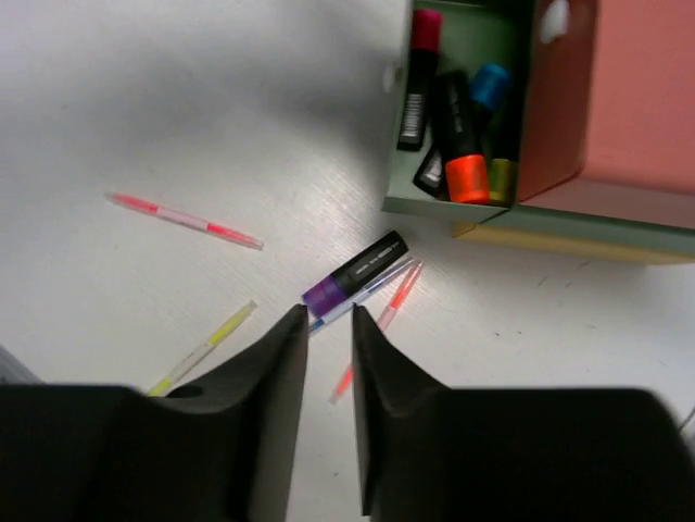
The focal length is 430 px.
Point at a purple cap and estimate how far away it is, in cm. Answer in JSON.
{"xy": [321, 298], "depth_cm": 38.3}
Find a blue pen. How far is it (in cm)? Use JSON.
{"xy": [402, 265], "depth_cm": 39.7}
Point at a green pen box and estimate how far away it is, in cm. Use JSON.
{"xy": [483, 32], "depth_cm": 33.7}
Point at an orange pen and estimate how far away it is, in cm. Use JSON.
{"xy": [389, 312], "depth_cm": 39.2}
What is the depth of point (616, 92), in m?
0.19
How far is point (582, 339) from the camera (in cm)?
40.1
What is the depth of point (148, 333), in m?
0.39
